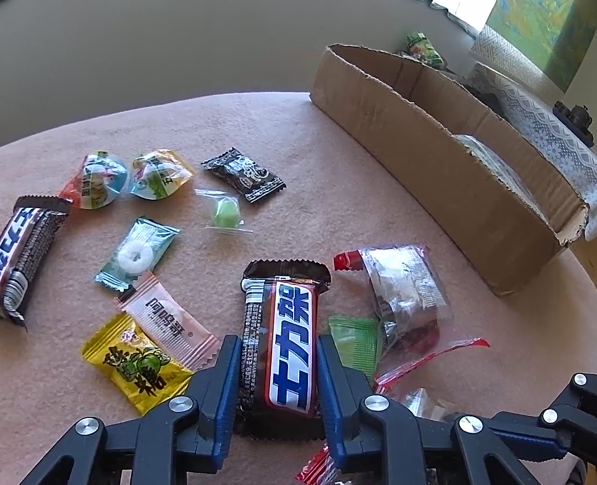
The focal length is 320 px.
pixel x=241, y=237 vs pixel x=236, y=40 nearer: Pixel x=241, y=237
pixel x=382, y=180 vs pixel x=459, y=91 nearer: Pixel x=382, y=180
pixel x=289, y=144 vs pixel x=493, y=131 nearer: Pixel x=289, y=144
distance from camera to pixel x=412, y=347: 12 cm
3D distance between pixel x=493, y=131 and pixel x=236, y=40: 53 cm
